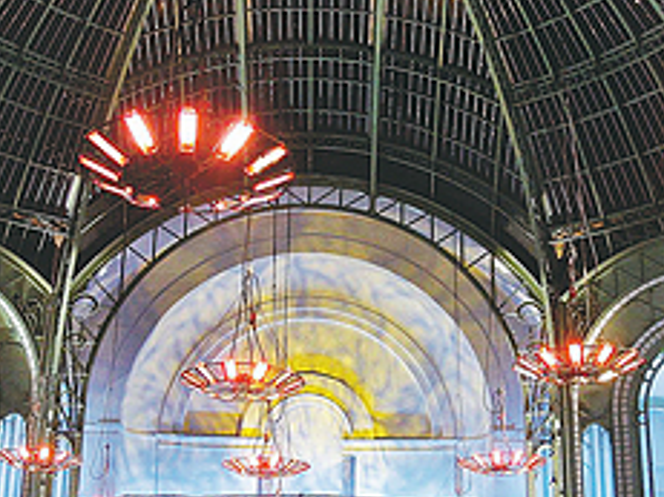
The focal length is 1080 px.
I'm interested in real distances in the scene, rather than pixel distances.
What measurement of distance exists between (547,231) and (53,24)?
17.0m

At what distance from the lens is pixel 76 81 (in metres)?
33.3

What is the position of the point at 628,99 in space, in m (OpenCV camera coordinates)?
(8.91, -4.46, 32.68)

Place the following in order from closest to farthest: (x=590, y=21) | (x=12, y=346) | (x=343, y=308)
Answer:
1. (x=590, y=21)
2. (x=12, y=346)
3. (x=343, y=308)

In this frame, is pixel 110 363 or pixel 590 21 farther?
pixel 110 363

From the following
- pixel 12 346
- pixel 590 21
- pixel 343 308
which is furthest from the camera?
pixel 343 308

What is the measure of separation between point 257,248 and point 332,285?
4133 millimetres

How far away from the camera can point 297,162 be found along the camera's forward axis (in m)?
39.6

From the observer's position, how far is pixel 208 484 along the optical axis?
42.8 m

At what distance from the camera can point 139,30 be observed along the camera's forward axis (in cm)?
3138

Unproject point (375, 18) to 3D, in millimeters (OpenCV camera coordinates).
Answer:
(1330, -7030, 33549)

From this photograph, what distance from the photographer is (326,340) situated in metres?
45.6

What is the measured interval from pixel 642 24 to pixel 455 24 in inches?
223

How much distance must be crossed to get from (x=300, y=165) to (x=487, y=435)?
42.5 feet

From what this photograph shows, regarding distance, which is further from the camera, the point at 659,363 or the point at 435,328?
the point at 435,328

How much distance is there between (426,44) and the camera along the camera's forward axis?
115ft

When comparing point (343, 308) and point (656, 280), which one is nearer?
point (656, 280)

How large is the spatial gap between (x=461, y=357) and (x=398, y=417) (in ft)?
12.3

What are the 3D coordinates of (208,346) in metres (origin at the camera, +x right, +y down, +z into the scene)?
(-5.09, 4.06, 44.18)

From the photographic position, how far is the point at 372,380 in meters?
45.0

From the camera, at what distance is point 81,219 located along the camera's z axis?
3658 cm

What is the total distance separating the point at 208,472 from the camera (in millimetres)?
42960

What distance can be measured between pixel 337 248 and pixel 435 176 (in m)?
5.76
